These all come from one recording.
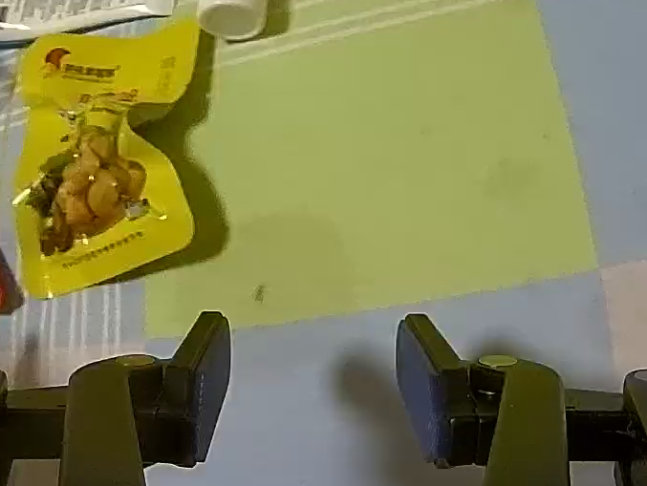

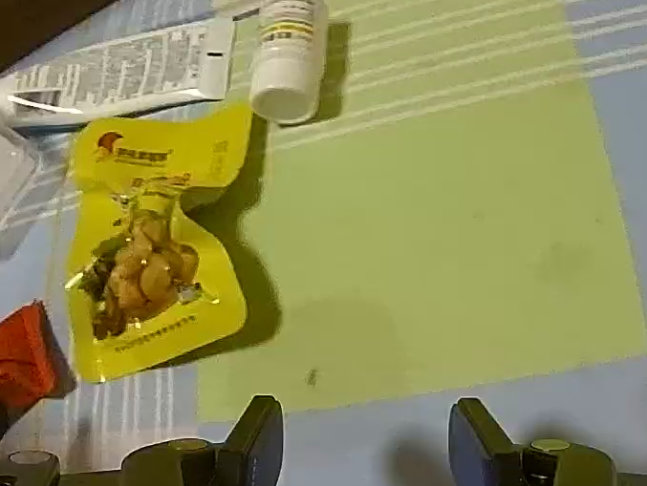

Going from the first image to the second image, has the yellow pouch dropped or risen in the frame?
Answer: dropped
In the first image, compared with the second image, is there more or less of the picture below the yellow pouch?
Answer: more
